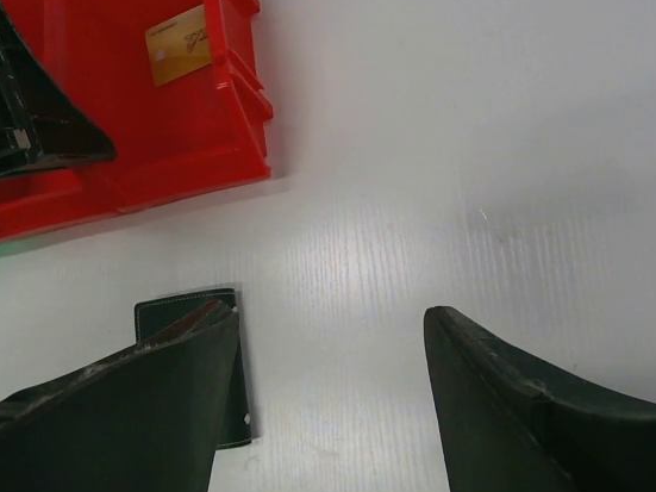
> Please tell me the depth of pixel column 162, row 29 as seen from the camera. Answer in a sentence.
The distance from the camera to pixel column 162, row 29 is 36.8cm.
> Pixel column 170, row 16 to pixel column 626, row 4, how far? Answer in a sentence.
The actual distance between pixel column 170, row 16 and pixel column 626, row 4 is close to 32.2cm.
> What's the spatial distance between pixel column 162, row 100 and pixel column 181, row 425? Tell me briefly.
Pixel column 162, row 100 and pixel column 181, row 425 are 32.6cm apart.
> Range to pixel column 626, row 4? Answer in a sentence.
The distance between the camera and pixel column 626, row 4 comes out to 29.1cm.
